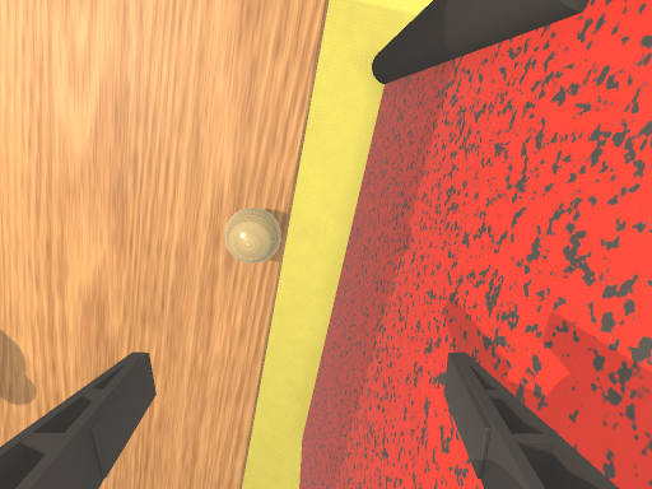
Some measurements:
I want to know how far the ball at (252, 234) is from the camera. Report lengths in centimeters. Format: JSON
=> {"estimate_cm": 28.4}
Give me the range from the camera to pixel (218, 157). Report lengths in centimeters. Format: JSON
=> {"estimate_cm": 30.7}
Not the pixel distance, the real one: how far is pixel (218, 157) from the ball at (252, 234) in centimeters? Format: JSON
=> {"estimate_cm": 7.2}
How far is pixel (321, 265) away from pixel (335, 484) in centimeters? Format: JSON
=> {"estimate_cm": 63.7}
How far is pixel (152, 229) from where the picture was taken in centimeters? Format: JSON
=> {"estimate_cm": 32.5}
